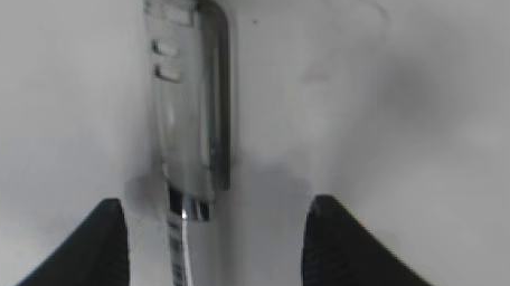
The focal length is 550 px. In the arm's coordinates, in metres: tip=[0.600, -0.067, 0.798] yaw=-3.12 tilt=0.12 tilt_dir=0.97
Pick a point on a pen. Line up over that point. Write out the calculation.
Pen: at (192, 187)
Spot straight below the gripper: (212, 213)
Gap right in the image ≈ -0.004 m
Gap up in the image ≈ 0.009 m
Image right, in the arm's axes = (cos(yaw), sin(yaw)) = (cos(-3.12), sin(-3.12)) = (-1.000, -0.022)
Image up, in the arm's axes = (-sin(yaw), cos(yaw)) = (0.022, -1.000)
Move = gap right · image right + gap up · image up = -0.004 · (-1.000, -0.022) + 0.009 · (0.022, -1.000) = (0.004, -0.009) m
Target = tip + move = (0.600, -0.067) + (0.004, -0.009) = (0.604, -0.076) m
Length of the move = √(0.004² + (-0.009)²) = 0.010 m
Lined up to begin with (within 0.02 m)? 0.010 < 0.02, so yes
